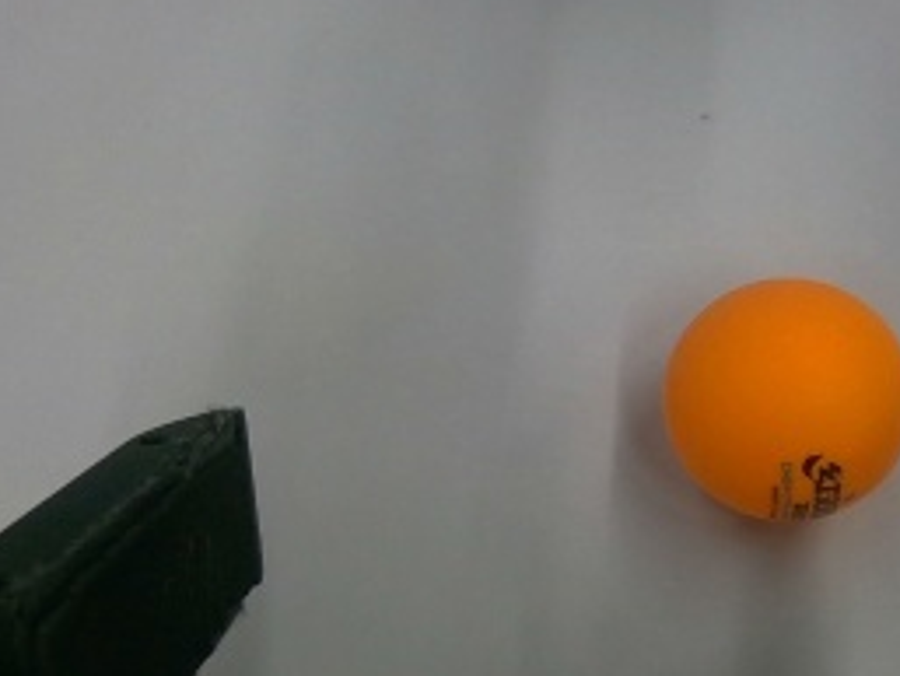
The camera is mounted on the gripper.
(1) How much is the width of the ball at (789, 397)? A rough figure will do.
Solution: 4 cm.
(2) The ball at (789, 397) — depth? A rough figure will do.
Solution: 11 cm.
